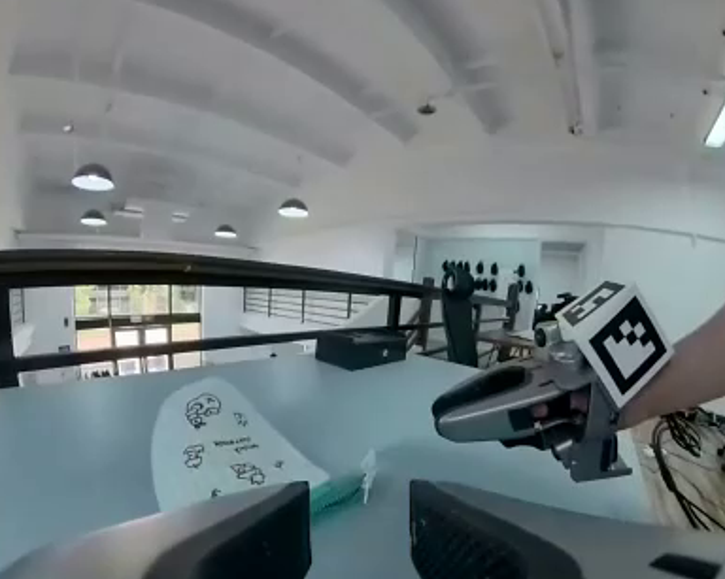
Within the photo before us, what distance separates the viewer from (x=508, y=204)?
13.039 feet

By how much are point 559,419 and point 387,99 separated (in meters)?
4.715

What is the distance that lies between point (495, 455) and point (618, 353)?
0.783ft

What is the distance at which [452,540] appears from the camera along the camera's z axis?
0.196ft

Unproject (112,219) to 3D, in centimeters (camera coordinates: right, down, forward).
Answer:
(-499.0, -161.9, 479.2)

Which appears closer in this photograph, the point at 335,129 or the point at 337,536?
the point at 337,536

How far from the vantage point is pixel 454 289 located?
1.482 metres

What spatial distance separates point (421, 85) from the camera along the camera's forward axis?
3496 millimetres

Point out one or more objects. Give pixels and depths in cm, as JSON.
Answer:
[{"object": "pouch", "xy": [216, 444], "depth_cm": 21.3}]

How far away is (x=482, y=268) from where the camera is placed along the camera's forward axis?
17.967ft

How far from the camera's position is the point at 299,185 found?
6349 millimetres

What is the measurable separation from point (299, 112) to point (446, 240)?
3.572 metres

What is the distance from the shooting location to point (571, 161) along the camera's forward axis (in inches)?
134.62

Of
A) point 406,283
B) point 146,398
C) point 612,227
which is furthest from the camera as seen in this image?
point 612,227

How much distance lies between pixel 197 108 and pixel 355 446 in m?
4.919

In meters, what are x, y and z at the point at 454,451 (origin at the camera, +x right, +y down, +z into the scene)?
(0.122, 0.210, 0.325)

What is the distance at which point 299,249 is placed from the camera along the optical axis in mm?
6415

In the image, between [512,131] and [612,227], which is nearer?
[612,227]
